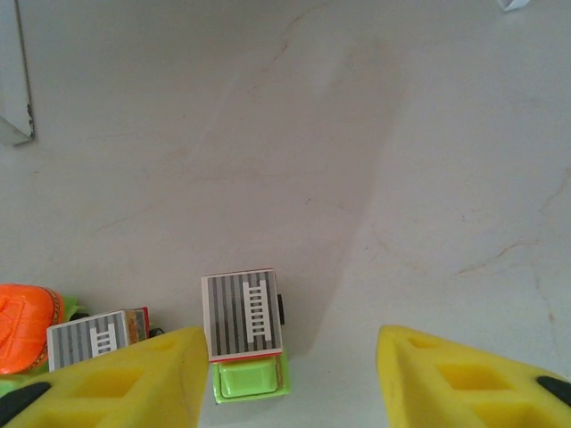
Q: Camera-to-grey ladder-striped top panel seen at (x=243, y=314) range? Use a full sentence.
A: The estimated depth of the grey ladder-striped top panel seen at (x=243, y=314) from the camera is 11.9 cm.
Q: What's the camera's distance to the orange toy seen at (x=25, y=325)? Use a full sentence.
A: By my estimate, the orange toy seen at (x=25, y=325) is 11.7 cm from the camera.
Q: The grey ladder-striped top panel seen at (x=243, y=314) is how far from the orange toy seen at (x=25, y=325)? Use a full sentence.
A: The vector from the orange toy seen at (x=25, y=325) to the grey ladder-striped top panel seen at (x=243, y=314) has a length of 7.4 cm.
